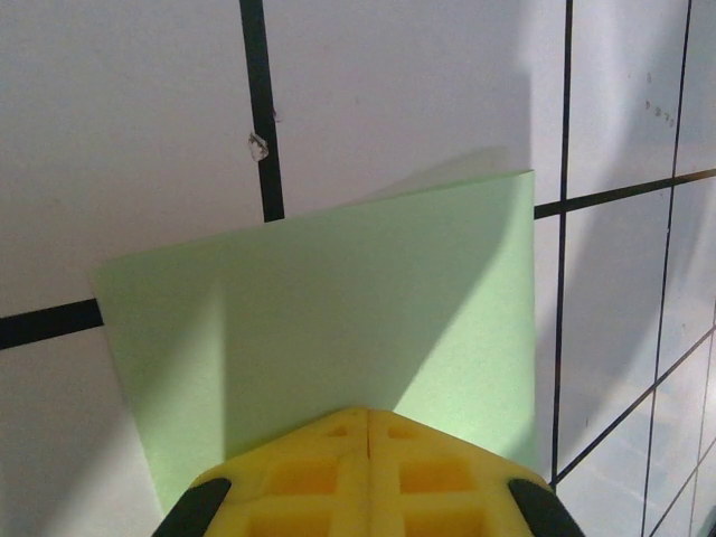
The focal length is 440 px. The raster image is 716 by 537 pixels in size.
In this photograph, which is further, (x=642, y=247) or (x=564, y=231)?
(x=642, y=247)

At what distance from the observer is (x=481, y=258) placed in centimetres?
11.0

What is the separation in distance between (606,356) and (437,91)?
0.14 m

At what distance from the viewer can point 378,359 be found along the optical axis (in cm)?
9.3

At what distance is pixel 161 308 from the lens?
66 millimetres

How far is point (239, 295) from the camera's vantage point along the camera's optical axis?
0.07m

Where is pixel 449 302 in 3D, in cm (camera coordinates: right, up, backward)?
(2.2, -0.7, -10.4)

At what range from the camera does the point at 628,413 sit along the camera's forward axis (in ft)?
0.66

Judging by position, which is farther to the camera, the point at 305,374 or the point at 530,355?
the point at 530,355

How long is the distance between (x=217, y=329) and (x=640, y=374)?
20.7 cm

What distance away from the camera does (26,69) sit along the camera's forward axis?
0.171 ft

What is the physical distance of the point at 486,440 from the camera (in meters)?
0.12

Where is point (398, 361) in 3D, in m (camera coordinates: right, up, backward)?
(0.009, -0.020, -0.097)

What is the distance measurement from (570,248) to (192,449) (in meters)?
0.12

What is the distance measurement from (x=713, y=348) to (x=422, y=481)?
1.016ft

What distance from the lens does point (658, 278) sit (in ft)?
0.66

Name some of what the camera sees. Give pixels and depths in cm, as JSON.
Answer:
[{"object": "small chip", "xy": [258, 145], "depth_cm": 7.2}, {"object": "sheet", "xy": [336, 302], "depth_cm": 8.5}]
